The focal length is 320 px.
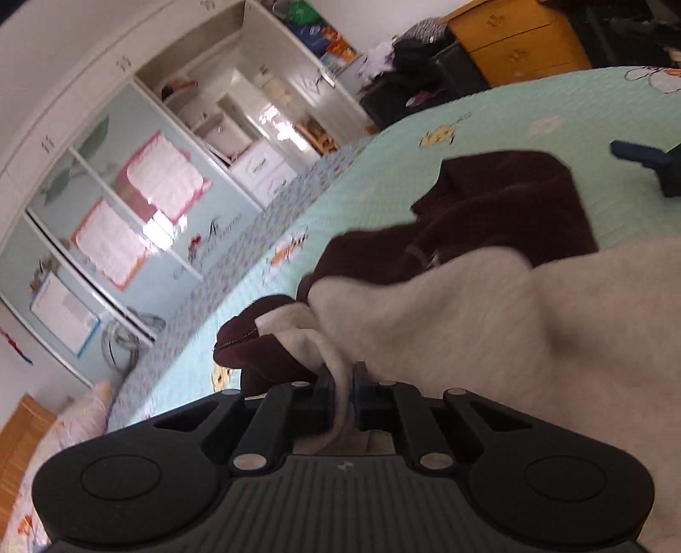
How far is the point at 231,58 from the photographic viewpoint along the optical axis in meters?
2.504

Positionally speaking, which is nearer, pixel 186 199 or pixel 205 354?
pixel 205 354

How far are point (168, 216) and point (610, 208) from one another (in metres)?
2.472

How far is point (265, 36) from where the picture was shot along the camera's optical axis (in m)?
2.086

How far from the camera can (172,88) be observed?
1.919 meters

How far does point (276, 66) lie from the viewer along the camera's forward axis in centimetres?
249.1

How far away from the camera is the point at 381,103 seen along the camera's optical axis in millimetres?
1540

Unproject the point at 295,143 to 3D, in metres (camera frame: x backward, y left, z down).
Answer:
(-3.128, 0.515, -1.606)

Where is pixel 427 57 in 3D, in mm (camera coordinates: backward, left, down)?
(-1191, -408, -1148)

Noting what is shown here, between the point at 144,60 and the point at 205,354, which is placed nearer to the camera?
the point at 205,354

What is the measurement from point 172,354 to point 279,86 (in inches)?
121.73

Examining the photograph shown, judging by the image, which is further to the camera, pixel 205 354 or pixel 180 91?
pixel 180 91

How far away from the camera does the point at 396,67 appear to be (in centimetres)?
142.0

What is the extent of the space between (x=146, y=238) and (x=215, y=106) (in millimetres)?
1389

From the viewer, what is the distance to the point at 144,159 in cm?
187.3

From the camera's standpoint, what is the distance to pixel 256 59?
2608 millimetres

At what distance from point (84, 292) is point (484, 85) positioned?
112.54 inches

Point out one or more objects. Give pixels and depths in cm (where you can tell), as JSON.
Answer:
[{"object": "mint quilted bedspread", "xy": [383, 170], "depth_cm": 63.0}, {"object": "maroon garment", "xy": [502, 204]}]
